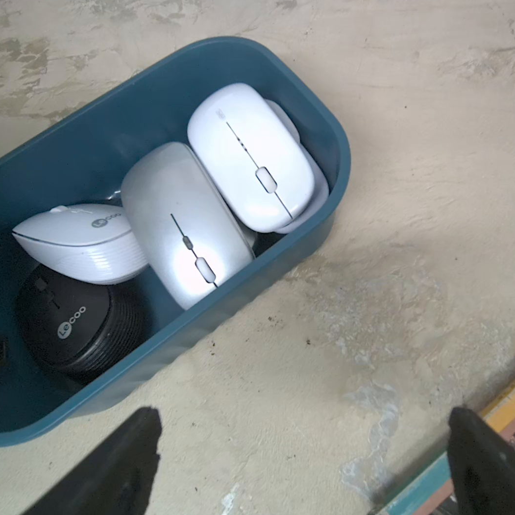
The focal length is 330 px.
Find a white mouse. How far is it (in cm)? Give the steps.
Location: (81, 239)
Edges: (44, 264), (130, 225)
Apparent size = √((130 - 44)² + (264 - 225)²) = 94 px
True size ≈ 5.7 cm
Depth = focal length · true size / apparent size = 330 · 5.7 / 94 = 20.0 cm
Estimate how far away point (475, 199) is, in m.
0.240
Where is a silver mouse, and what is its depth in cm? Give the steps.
Location: (186, 229)
Edges: (142, 247), (221, 197)
Apparent size = √((221 - 142)² + (247 - 197)²) = 93 px
True size ≈ 5.6 cm
Depth = focal length · true size / apparent size = 330 · 5.6 / 93 = 19.9 cm
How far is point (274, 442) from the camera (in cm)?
19.6
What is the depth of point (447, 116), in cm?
26.9
